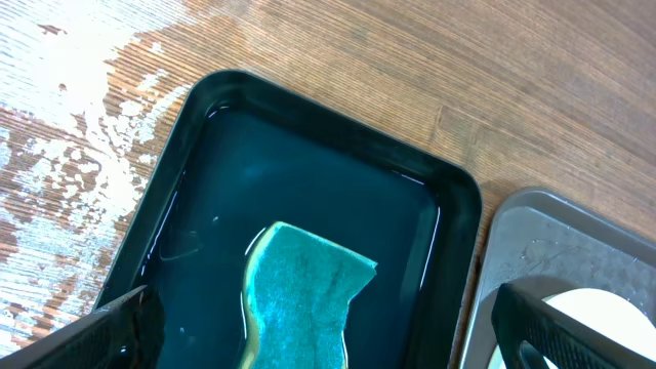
Operator: Is the sponge at pixel (304, 292) sitting left or right of the fingertips?
Robot: Left
Operator: What is the two-direction offset between the gripper axis and the wet black dish at pixel (336, 118)? A rough figure will do.
Robot: 1 cm to the right and 2 cm up
Operator: Going 20 cm along the direction the fingers point: short of the wet black dish at pixel (336, 118) still?
Robot: Nope
Operator: The sponge at pixel (304, 292) — how far ahead of the fingertips along the approach axis? A rough figure will do.
Robot: Roughly 7 cm
